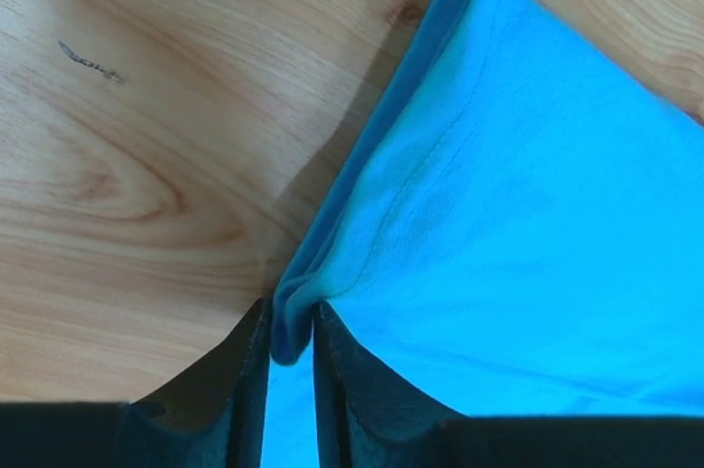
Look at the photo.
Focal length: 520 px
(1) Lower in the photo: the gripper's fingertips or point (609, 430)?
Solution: point (609, 430)
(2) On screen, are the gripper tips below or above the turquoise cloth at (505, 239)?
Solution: below
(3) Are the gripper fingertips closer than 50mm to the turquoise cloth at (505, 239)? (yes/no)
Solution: no
